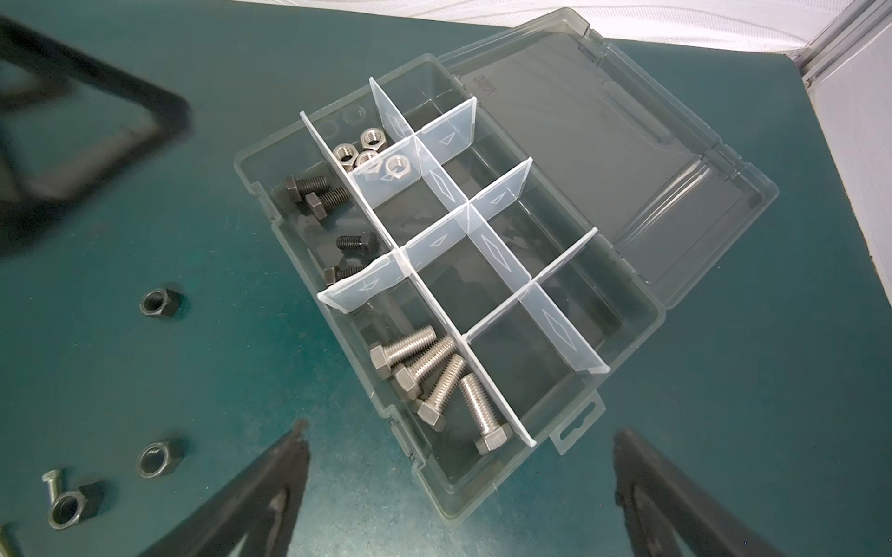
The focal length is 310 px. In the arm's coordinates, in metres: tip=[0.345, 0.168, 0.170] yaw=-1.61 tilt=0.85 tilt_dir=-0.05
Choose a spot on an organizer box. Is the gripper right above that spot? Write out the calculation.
Organizer box: pixel (570, 275)
Going straight down, the gripper lands at: (451, 422)
Offset right in the picture: about 0.107 m
Offset up in the picture: about 0.111 m
Picture right, in the arm's axes = (cos(yaw), sin(yaw)) = (cos(-1.61), sin(-1.61)) = (-0.039, -0.999)
Picture up, in the arm's axes = (-sin(yaw), cos(yaw)) = (0.999, -0.039)
Move = offset right * picture right + offset up * picture up = 0.107 * (-0.039, -0.999) + 0.111 * (0.999, -0.039) = (0.107, -0.111) m
New position = tip + move = (0.345, 0.168) + (0.107, -0.111) = (0.452, 0.057) m
Distance to move = sqrt(0.107^2 + (-0.111)^2) = 0.154 m
Lined up (within 0.02 m)? 0.154 >= 0.02, so no
